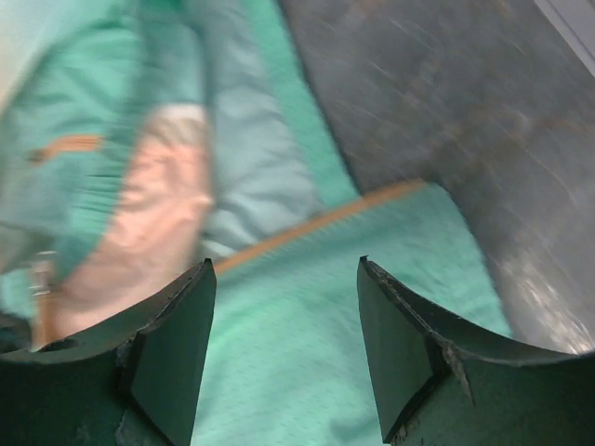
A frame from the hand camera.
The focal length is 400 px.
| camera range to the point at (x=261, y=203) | 24.0 centimeters |
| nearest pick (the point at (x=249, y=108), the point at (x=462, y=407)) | the point at (x=462, y=407) |
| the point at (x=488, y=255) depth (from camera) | 19.4 centimeters |
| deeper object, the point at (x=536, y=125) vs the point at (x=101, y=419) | the point at (x=536, y=125) |
